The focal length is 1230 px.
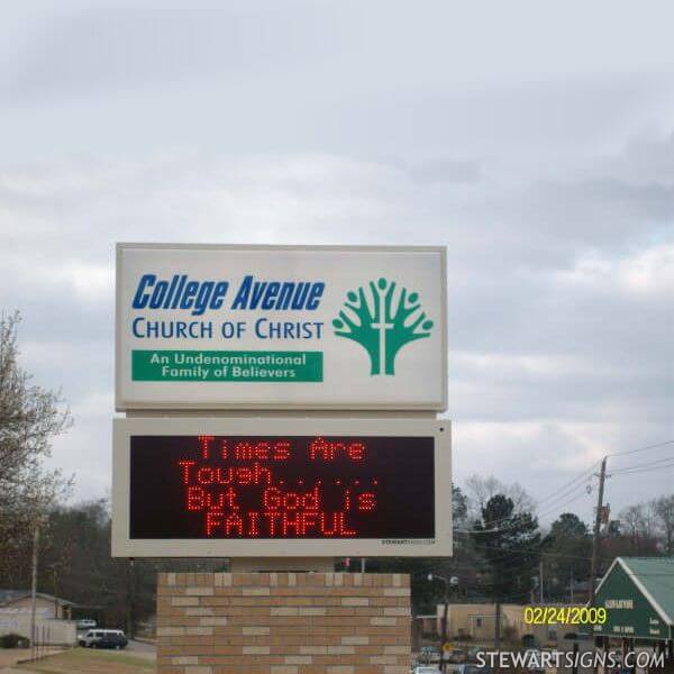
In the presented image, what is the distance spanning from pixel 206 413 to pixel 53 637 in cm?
5681

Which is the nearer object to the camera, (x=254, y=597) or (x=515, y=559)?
(x=254, y=597)

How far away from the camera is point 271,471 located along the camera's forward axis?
13.5m

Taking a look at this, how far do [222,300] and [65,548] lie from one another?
3318cm

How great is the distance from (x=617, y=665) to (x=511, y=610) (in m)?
27.7

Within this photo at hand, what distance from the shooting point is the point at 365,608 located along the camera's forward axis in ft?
45.9

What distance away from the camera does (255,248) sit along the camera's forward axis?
14.4 m

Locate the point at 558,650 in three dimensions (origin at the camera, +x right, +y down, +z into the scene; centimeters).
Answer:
(893, 1263, 4969)

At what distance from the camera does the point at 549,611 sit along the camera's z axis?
5181 centimetres

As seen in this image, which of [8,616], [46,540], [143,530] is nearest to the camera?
[143,530]

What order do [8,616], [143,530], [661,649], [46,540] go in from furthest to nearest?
[8,616]
[661,649]
[46,540]
[143,530]

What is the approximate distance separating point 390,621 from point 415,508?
4.52 feet

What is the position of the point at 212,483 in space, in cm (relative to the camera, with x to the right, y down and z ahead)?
(-135, 159, 1343)

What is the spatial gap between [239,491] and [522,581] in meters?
68.5

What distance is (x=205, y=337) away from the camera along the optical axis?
14.2 m

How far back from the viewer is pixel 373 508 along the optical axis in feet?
44.6

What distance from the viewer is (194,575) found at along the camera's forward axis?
1395 cm

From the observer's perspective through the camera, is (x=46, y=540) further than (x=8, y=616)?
No

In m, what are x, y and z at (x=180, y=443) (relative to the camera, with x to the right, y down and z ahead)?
(-1.72, 1.17, 13.57)

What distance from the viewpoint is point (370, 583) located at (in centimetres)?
1403

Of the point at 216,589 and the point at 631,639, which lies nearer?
the point at 216,589

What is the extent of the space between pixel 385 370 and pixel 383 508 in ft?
5.37

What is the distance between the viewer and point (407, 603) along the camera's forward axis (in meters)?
14.0
